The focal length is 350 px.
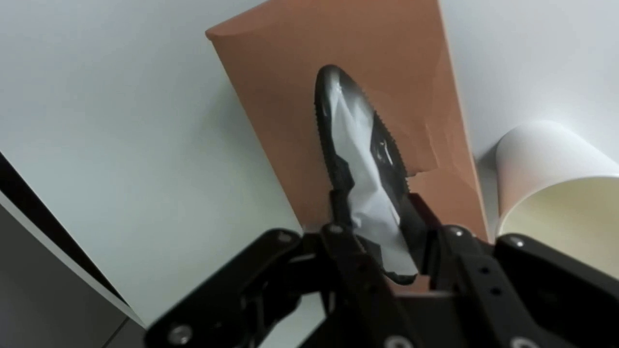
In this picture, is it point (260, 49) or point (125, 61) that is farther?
point (125, 61)

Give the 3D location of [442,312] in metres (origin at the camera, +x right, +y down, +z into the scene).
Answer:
(0.033, 0.035, 0.090)

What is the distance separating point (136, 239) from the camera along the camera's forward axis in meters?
0.510

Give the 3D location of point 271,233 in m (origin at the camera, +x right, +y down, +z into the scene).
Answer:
(-0.014, 0.020, 0.121)

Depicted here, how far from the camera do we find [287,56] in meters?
0.184

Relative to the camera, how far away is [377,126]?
0.179 metres

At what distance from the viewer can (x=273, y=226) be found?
42.6 centimetres

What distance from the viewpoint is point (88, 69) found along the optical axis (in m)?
0.377

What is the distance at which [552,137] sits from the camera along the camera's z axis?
10.18 inches

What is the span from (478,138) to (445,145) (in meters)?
0.141

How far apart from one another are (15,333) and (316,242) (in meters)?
1.176

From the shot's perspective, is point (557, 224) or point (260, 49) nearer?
point (260, 49)

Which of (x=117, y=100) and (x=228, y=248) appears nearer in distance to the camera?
(x=117, y=100)

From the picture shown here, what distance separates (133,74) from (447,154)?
32.4 centimetres

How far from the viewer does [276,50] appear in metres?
0.183

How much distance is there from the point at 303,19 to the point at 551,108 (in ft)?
0.726

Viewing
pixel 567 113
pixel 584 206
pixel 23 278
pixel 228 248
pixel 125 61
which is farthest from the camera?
pixel 23 278

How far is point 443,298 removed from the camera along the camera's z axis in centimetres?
9.5

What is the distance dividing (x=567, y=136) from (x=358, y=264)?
242mm

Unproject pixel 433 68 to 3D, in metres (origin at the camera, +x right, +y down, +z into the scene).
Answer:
(0.058, -0.051, 0.168)

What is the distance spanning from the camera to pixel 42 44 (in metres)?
0.375

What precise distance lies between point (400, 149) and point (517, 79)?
150 millimetres

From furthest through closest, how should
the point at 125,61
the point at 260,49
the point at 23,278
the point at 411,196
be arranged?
1. the point at 23,278
2. the point at 125,61
3. the point at 260,49
4. the point at 411,196
